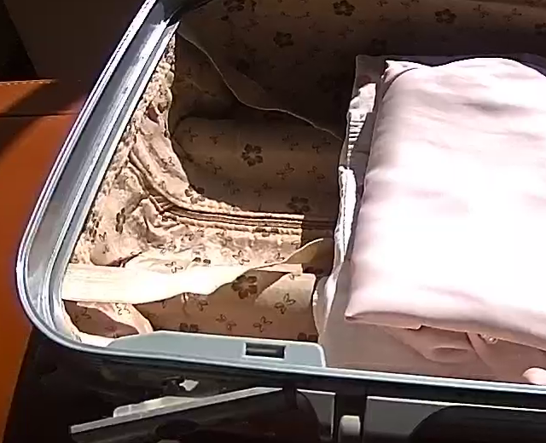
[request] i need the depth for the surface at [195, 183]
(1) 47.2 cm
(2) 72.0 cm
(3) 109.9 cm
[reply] (1) 47.2 cm
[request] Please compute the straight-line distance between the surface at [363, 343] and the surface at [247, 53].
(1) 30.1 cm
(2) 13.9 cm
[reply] (1) 30.1 cm
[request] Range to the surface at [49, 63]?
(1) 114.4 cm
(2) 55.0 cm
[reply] (1) 114.4 cm
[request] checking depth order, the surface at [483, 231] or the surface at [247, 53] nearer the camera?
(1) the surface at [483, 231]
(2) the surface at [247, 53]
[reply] (1) the surface at [483, 231]
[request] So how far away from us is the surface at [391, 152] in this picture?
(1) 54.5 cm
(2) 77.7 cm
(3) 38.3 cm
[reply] (3) 38.3 cm
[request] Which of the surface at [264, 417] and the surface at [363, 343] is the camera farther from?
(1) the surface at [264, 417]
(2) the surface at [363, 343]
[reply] (2) the surface at [363, 343]
